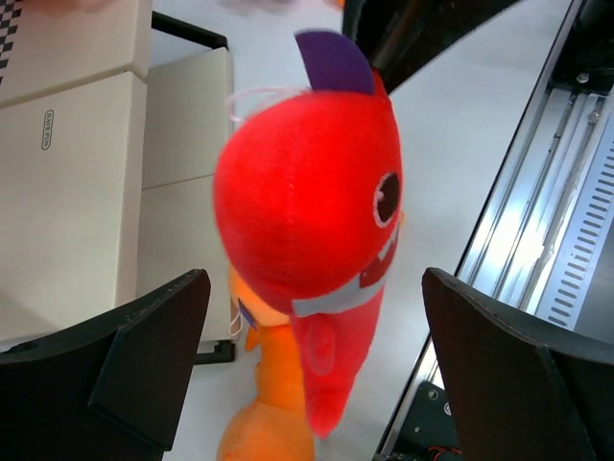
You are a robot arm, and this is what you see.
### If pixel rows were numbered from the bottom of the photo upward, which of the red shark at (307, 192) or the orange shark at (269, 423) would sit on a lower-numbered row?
the orange shark

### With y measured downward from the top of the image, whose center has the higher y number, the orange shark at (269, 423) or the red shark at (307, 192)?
the orange shark

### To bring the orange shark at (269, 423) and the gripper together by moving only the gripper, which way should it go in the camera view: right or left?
left

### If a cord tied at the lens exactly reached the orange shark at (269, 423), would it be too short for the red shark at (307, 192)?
no

